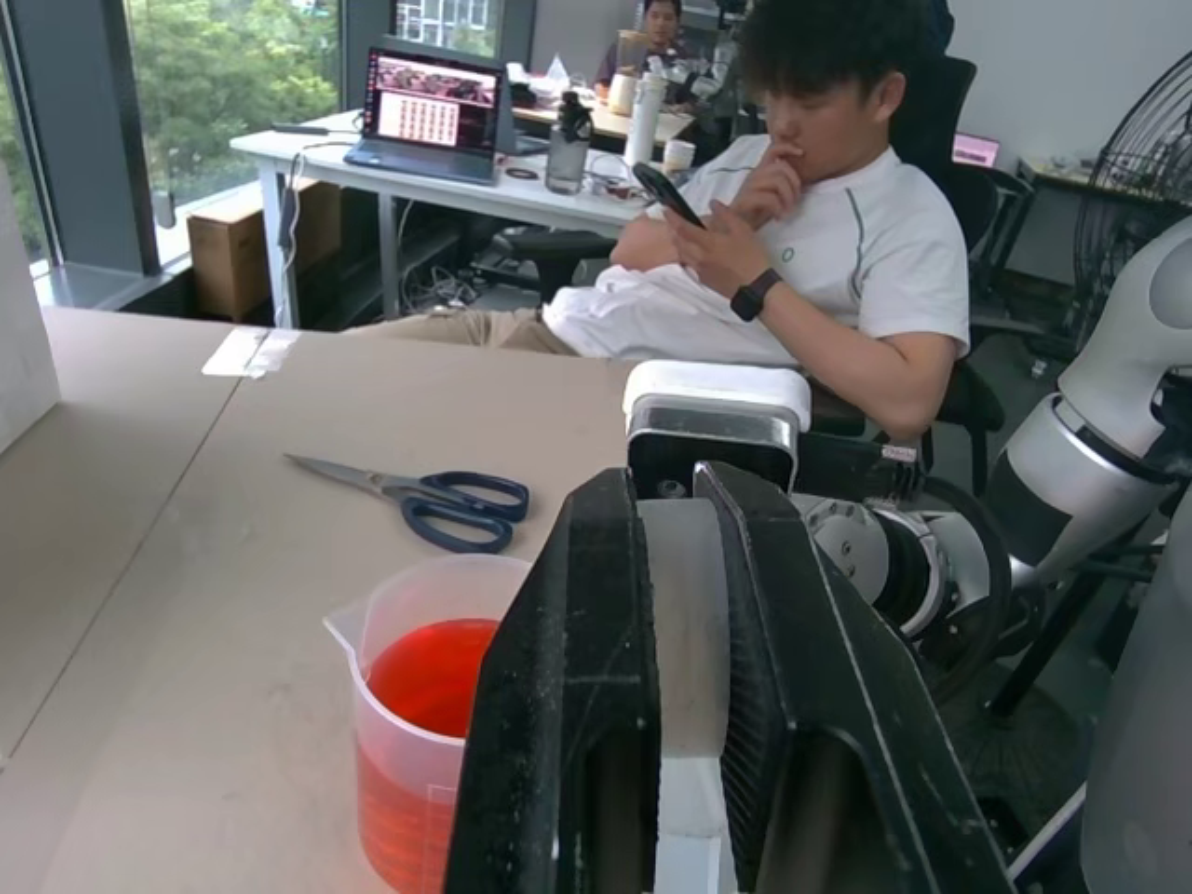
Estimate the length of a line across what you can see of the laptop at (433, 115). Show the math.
Real size ~ 28.8 cm
Edges: (366, 106), (497, 125)
Apparent size = sqrt((497 - 366)**2 + (125 - 106)**2) = 132 px
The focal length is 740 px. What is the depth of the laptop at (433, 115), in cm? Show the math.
Distance from the camera = focal length * real size / apparent size = 740 * 28.8 / 132 = 161.5 cm
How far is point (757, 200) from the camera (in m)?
0.994
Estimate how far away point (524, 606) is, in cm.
7.0
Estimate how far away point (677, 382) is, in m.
0.182
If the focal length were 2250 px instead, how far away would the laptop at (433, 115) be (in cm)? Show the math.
Distance from the camera = focal length * real size / apparent size = 2250 * 28.8 / 132 = 490.9 cm
